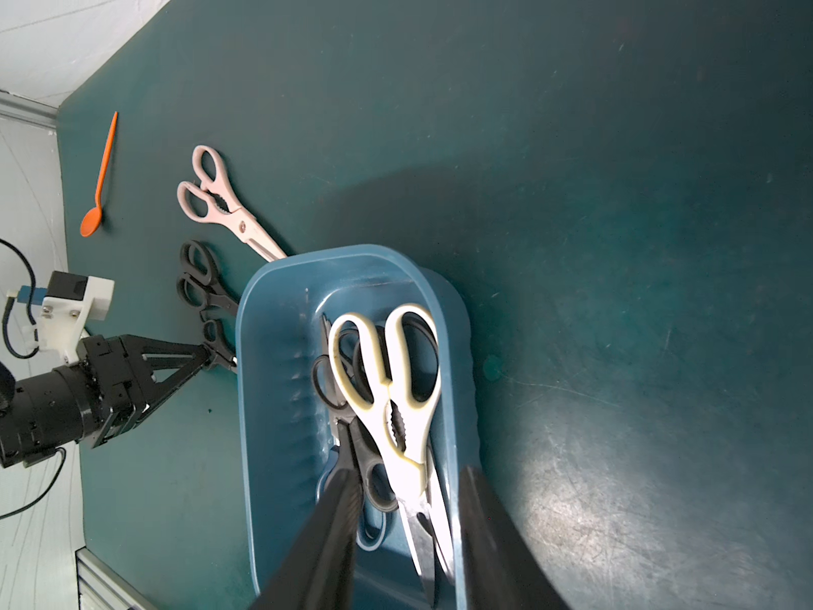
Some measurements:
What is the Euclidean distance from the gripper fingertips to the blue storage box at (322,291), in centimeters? 20.2 centimeters
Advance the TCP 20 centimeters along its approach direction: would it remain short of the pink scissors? Yes
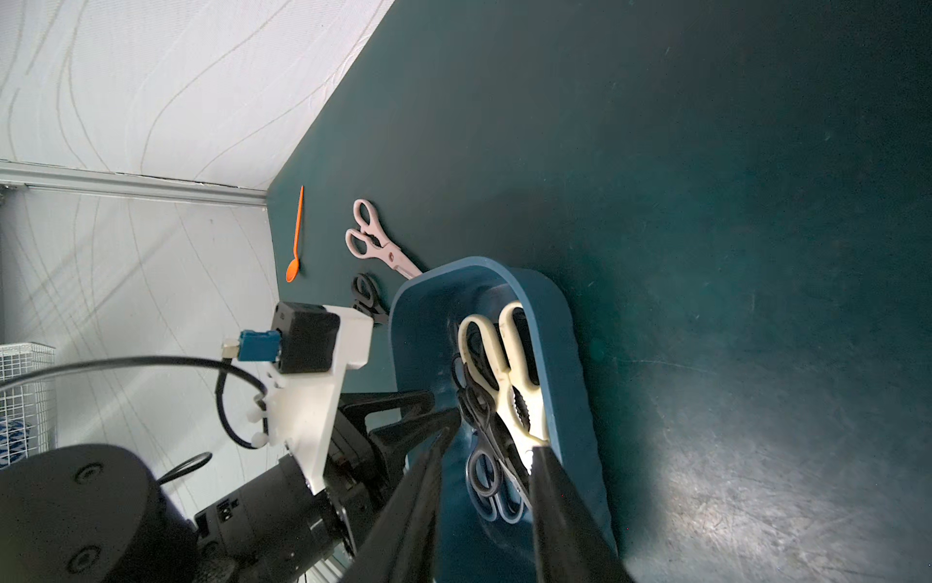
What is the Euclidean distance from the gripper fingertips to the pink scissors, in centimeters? 33.3 centimeters
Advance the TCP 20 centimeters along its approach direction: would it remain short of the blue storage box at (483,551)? No
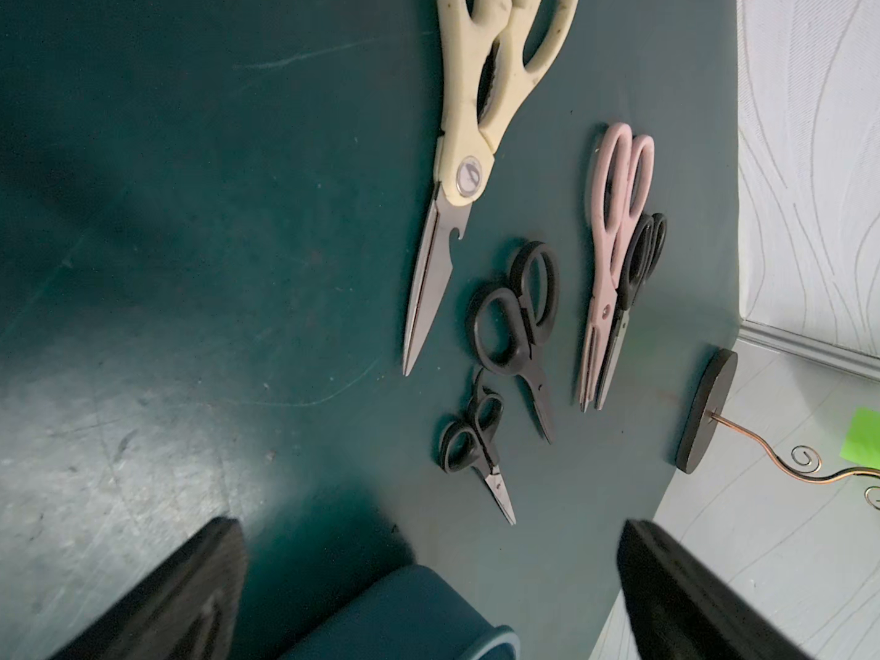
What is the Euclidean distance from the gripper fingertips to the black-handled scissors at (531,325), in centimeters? 16.0 centimeters
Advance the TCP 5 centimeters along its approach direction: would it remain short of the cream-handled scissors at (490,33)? Yes
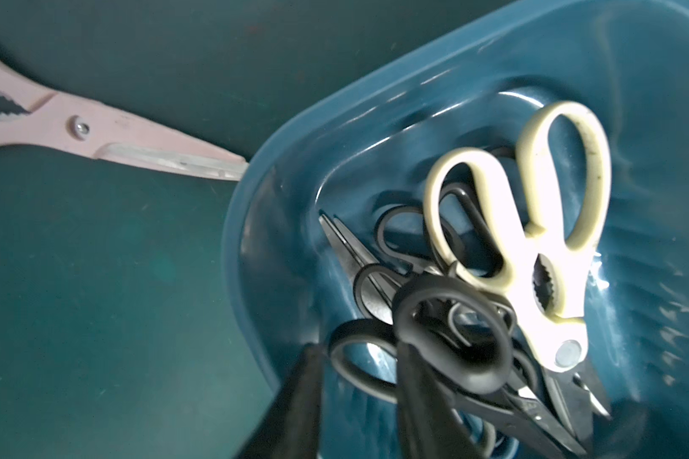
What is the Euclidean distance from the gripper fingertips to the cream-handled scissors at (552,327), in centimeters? 9.6 centimeters
